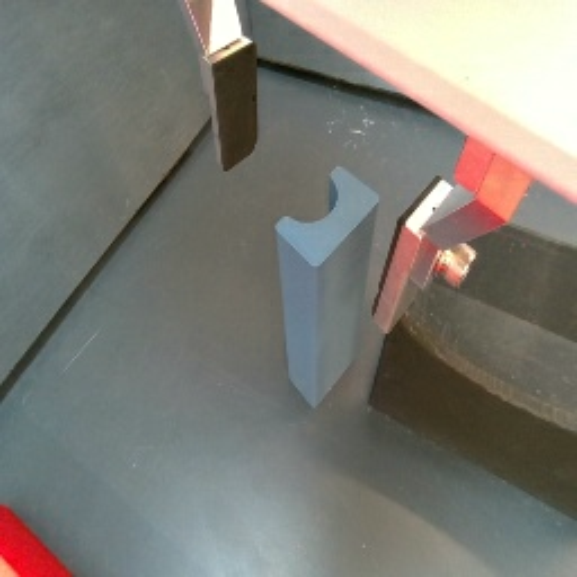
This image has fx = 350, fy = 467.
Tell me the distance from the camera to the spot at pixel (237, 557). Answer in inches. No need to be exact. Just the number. 7
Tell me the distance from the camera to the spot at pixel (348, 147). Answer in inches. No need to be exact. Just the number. 12
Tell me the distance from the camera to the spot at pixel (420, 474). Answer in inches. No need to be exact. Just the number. 7
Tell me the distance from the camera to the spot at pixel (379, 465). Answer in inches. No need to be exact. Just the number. 8
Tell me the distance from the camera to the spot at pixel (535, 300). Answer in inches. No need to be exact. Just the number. 8
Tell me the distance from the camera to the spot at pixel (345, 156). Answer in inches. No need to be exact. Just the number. 12
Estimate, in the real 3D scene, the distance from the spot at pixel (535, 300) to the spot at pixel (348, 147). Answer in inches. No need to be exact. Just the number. 7
